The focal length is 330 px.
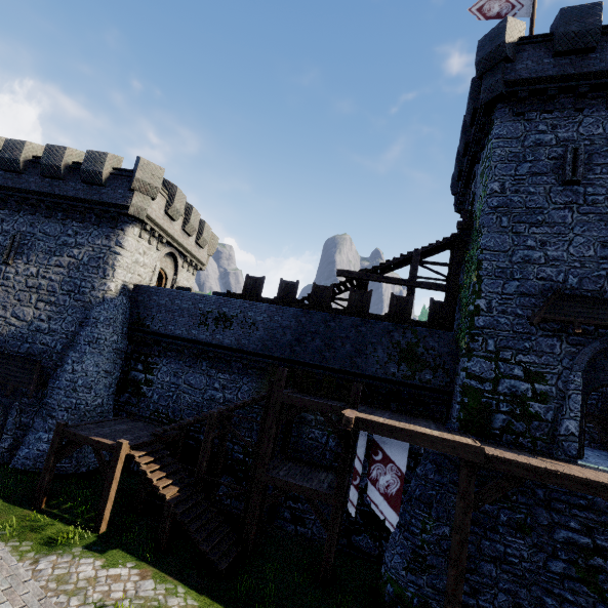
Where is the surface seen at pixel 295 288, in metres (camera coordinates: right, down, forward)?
(-0.47, -0.80, 17.93)

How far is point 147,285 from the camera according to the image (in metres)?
19.0

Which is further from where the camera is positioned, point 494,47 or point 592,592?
point 494,47

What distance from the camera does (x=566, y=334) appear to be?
11.8 metres

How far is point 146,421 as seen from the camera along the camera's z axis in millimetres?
15946

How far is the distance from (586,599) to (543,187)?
1360 centimetres

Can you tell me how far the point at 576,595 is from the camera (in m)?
9.49

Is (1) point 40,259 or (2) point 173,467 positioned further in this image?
(1) point 40,259

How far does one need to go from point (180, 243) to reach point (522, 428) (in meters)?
21.7

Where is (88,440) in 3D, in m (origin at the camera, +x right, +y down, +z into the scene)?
(-8.25, 5.24, 12.22)

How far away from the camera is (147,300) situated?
61.6 ft

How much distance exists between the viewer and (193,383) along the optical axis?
57.7 ft

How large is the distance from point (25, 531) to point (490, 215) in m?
20.8

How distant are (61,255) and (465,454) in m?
21.4

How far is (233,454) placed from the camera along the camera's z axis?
16289 millimetres

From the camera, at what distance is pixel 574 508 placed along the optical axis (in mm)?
10271

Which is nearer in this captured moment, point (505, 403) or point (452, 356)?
point (505, 403)

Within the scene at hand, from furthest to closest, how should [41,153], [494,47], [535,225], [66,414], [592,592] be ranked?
[41,153] → [66,414] → [494,47] → [535,225] → [592,592]

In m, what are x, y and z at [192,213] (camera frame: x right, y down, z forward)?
(-7.85, -6.26, 22.93)

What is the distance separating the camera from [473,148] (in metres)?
17.6

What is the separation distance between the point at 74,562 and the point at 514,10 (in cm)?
2882

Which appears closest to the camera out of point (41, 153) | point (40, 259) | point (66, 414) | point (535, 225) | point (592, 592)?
point (592, 592)

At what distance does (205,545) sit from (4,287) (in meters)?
17.7
